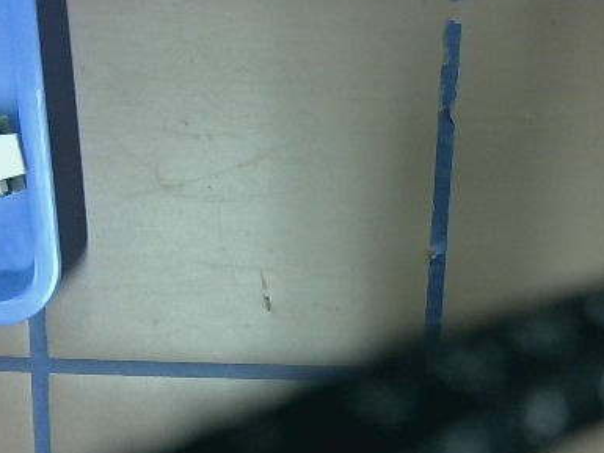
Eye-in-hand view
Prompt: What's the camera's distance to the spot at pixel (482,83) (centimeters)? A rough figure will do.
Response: Depth: 41 cm.

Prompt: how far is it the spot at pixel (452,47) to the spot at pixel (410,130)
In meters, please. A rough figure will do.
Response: approx 0.05 m

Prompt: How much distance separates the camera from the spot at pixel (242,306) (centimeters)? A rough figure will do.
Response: The camera is 45 cm from the spot at pixel (242,306).

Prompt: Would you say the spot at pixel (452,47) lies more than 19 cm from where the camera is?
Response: yes

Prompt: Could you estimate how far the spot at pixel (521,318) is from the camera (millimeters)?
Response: I'd estimate 444 mm.

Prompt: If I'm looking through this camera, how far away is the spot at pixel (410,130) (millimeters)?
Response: Approximately 422 mm.

